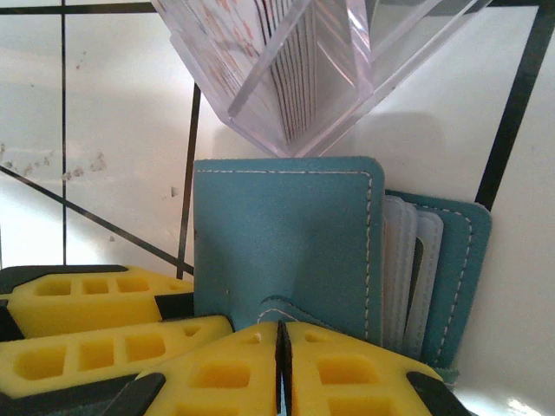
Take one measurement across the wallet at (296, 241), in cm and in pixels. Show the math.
Real size ≈ 8.4 cm
Edges: (194, 216), (475, 287)
Apparent size = √((475 - 194)² + (287 - 216)²) = 290 px
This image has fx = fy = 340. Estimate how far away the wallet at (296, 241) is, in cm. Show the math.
Distance from the camera = focal length · real size / apparent size = 340 · 8.4 / 290 = 9.8 cm
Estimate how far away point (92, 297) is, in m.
0.11
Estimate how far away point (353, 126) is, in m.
0.10
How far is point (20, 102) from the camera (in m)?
0.21
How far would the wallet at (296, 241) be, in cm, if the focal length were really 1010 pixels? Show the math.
Distance from the camera = focal length · real size / apparent size = 1010 · 8.4 / 290 = 29.3 cm
